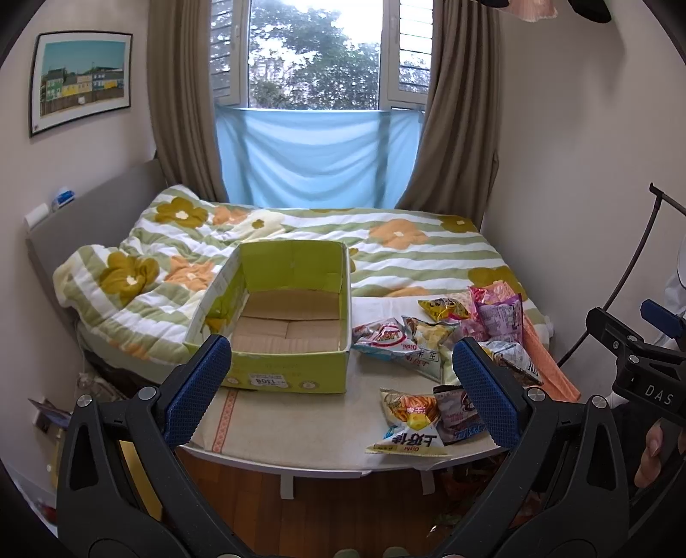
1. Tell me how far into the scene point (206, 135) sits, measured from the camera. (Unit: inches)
49.7 inches
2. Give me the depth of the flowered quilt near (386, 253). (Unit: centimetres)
114.9 centimetres
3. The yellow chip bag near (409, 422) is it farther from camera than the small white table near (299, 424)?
No
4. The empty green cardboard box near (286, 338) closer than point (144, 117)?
Yes
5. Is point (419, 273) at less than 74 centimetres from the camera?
No
